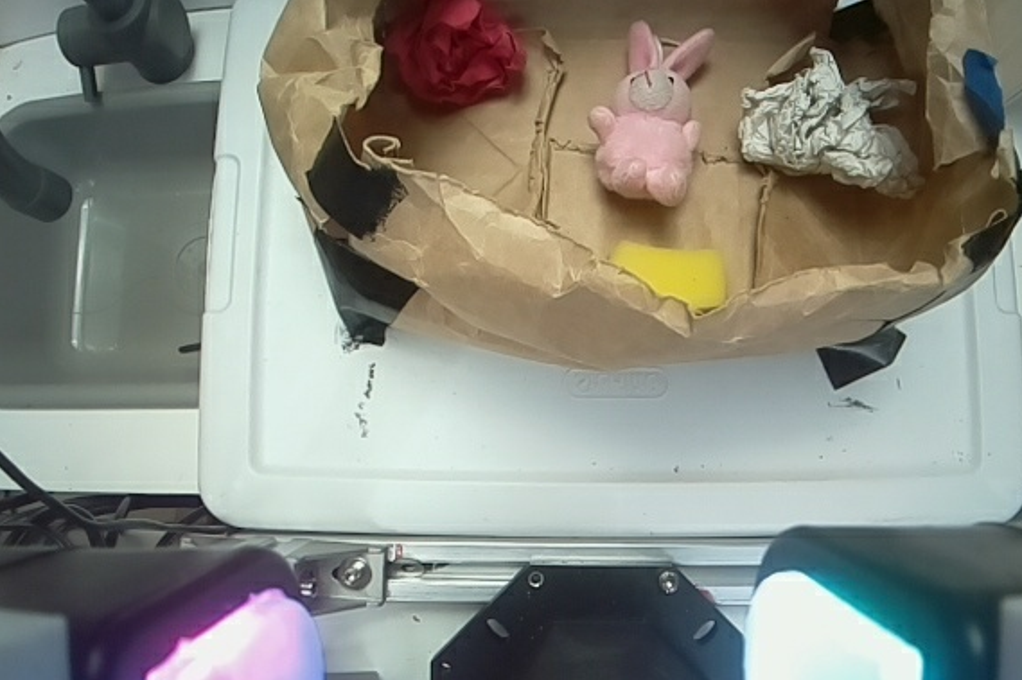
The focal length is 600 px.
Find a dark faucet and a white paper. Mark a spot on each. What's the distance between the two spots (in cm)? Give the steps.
Dark faucet: at (115, 42), depth ≈ 29.0 cm
White paper: at (828, 124), depth ≈ 25.4 cm
Difference in the image plane ≈ 35.5 cm
Depth difference = 29.0 - 25.4 = 3.6 cm
Total distance = sqrt(difference in the image plane^2 + depth difference^2) = sqrt(35.5^2 + 3.6^2) = 35.7 cm
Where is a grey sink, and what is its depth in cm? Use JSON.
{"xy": [87, 259], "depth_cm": 32.5}
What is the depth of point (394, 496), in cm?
28.3
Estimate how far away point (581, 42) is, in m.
0.300
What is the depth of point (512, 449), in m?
0.283
